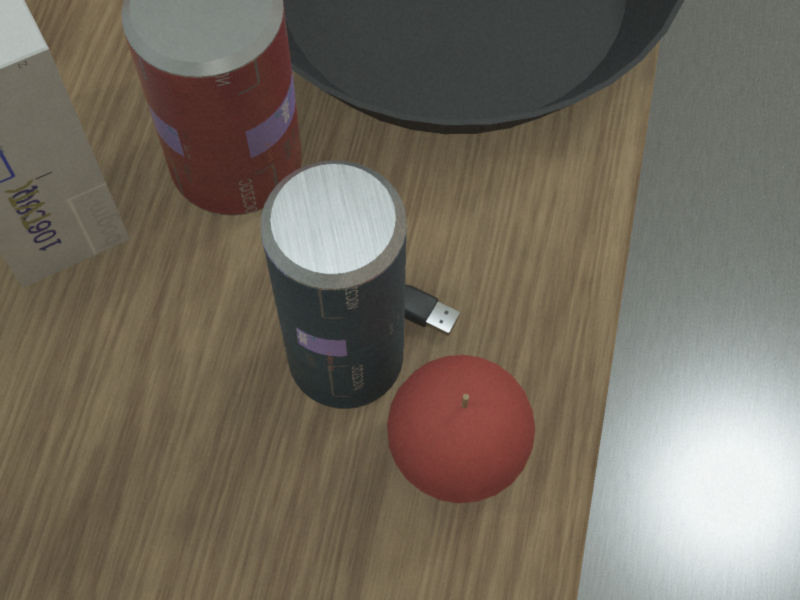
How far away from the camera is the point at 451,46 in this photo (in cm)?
62.1

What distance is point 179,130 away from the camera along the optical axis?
516mm

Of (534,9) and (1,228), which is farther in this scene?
(534,9)

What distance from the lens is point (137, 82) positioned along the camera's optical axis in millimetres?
615

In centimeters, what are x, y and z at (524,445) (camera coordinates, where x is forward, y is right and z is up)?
(49.0, 5.1, -6.0)

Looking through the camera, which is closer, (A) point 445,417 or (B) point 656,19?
(A) point 445,417

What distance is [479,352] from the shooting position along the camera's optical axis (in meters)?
0.55

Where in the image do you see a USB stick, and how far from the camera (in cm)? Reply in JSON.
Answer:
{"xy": [429, 311], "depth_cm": 55.2}

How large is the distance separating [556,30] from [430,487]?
266 mm

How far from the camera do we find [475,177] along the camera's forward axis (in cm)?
59.2

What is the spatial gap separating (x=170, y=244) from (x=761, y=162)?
1.28 metres

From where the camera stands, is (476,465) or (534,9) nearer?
(476,465)

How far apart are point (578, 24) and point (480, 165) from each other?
0.10 meters

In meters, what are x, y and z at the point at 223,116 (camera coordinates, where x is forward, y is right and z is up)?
(0.501, -0.074, 0.077)

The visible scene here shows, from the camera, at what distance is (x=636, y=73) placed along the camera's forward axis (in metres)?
0.62

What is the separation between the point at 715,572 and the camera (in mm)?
1440

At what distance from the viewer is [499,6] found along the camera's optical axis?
63.2 cm

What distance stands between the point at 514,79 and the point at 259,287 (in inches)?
6.74
